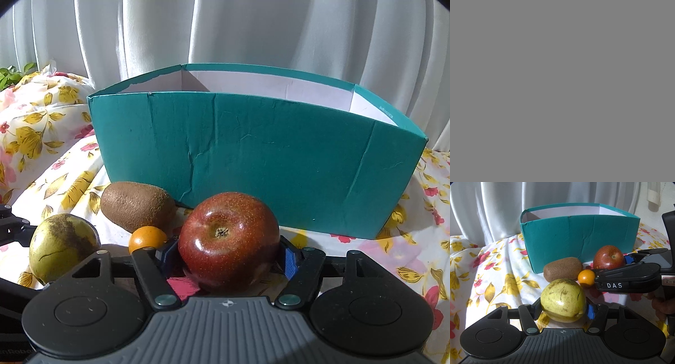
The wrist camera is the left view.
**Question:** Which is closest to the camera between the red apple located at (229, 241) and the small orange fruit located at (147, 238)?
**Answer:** Looks like the red apple.

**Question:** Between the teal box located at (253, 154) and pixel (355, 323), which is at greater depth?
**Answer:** The teal box located at (253, 154) lies farther out.

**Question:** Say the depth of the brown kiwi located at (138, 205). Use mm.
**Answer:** The camera is 153 millimetres from the brown kiwi located at (138, 205).

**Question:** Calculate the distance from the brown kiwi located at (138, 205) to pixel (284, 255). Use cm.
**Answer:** It's about 11.3 centimetres.

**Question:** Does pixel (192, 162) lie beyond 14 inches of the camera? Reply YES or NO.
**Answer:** NO

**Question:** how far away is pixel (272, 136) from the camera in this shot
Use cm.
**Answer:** I'd say 12.8 centimetres.

